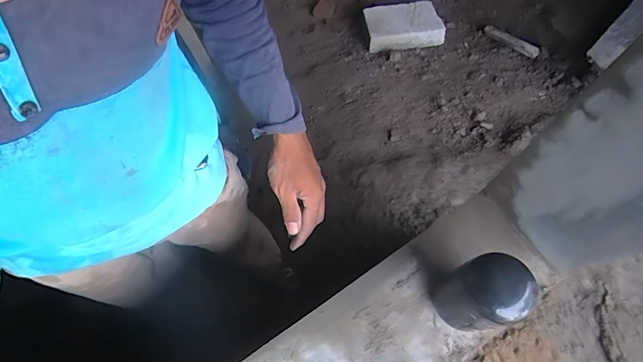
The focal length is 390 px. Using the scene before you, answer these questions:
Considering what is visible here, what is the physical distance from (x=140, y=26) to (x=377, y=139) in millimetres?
1319

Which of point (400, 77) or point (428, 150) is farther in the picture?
point (400, 77)

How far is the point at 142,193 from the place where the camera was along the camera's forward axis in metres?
0.409

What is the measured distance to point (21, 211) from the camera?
0.307 m

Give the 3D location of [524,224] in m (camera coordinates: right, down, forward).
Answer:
(0.251, 0.054, 0.492)

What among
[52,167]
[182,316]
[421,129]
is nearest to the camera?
[52,167]

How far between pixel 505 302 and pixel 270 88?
35.3 cm

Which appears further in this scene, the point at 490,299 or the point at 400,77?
the point at 400,77

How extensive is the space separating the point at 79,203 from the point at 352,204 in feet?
3.456

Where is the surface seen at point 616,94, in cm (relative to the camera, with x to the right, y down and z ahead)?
(23.1, -6.7, 31.1)

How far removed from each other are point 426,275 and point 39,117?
0.415 m

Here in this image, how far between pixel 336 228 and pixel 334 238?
3.4cm

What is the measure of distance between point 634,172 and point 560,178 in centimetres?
6.9

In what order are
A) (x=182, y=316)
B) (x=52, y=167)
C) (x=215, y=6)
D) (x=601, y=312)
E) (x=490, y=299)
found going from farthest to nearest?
(x=601, y=312)
(x=182, y=316)
(x=215, y=6)
(x=490, y=299)
(x=52, y=167)

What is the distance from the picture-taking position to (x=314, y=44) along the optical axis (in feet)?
5.799

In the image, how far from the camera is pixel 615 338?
1.249 m

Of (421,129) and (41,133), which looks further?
(421,129)

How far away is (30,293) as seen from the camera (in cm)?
72.9

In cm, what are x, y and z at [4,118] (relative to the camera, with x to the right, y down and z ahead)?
(-18.6, -3.6, 22.8)

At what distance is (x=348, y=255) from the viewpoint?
1.330m

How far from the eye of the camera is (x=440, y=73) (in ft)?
5.443

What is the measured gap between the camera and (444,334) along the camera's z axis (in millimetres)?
460

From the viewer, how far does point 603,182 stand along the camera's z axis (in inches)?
14.45
